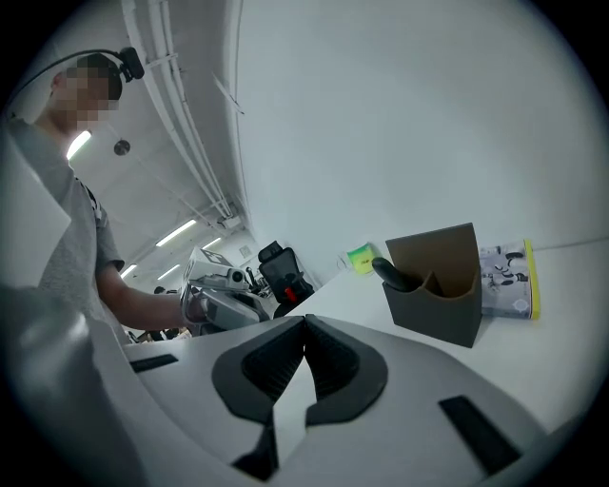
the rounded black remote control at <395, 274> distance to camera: 20.9 cm.
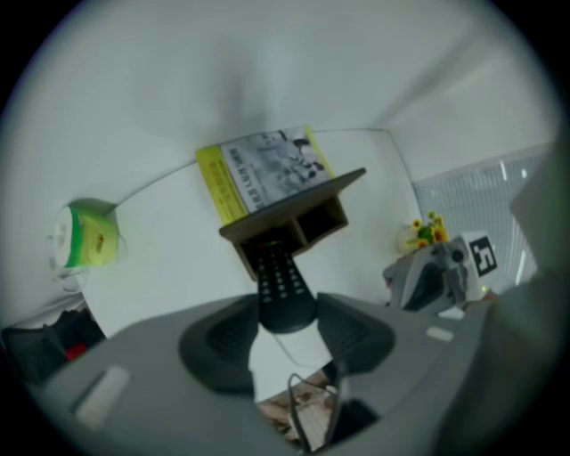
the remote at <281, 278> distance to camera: 11.0 cm.
